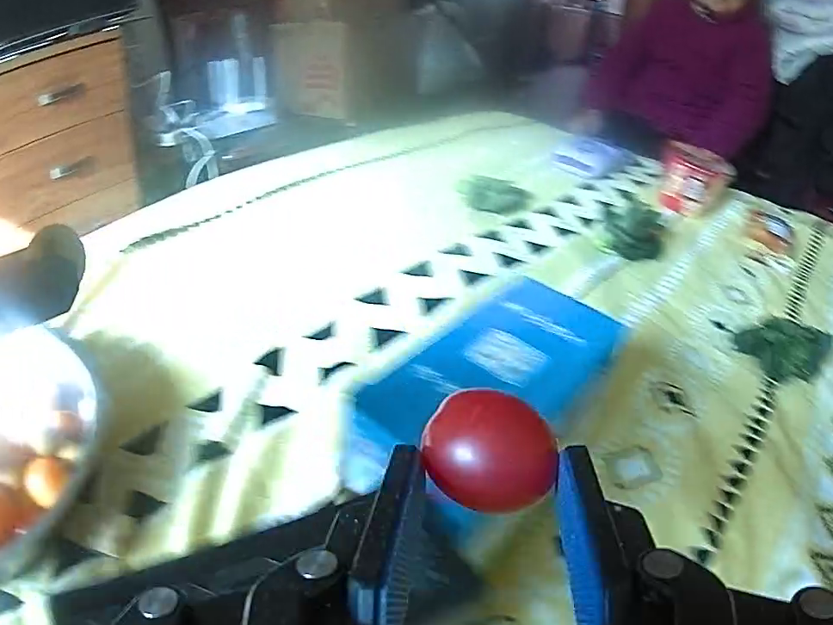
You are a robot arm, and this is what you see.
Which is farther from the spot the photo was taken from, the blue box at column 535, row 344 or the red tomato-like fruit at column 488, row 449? The blue box is further.
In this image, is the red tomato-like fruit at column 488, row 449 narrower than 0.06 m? Yes.
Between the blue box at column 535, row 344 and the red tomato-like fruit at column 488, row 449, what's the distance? ~19.5 cm
